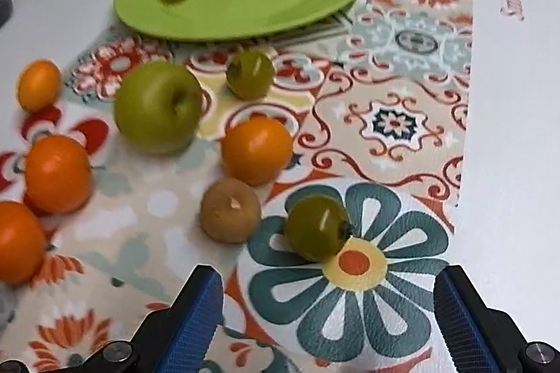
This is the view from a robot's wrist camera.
Which one would be bigger if you held them side by side, the green apple or the kiwi?
A) the kiwi B) the green apple
=> B
Is the small green fruit seen at (318, 227) too wide for the fingers, given they open to 0.01 m?
A) Yes B) No
=> A
Could you check if the green apple is to the left or right of the small green fruit seen at (318, 227) in this image?
A) right B) left
=> B
Judging by the image, which way, down or up, should the green plate seen at (229, 14) go to reach the kiwi?
A) up B) down
=> B
Which way, left or right, should the small green fruit seen at (318, 227) be dragged across the image to reach the kiwi?
A) right B) left
=> B
Tell me: is the green plate seen at (229, 14) closer to or farther from the camera than the green apple?
A) farther B) closer
=> A
Does moving the green plate seen at (229, 14) to where the small green fruit seen at (318, 227) is mean moving it farther from the camera or closer to the camera?
A) closer B) farther
=> A
To get to the green plate seen at (229, 14), must the small green fruit seen at (318, 227) move right or left in the picture?
A) right B) left
=> B
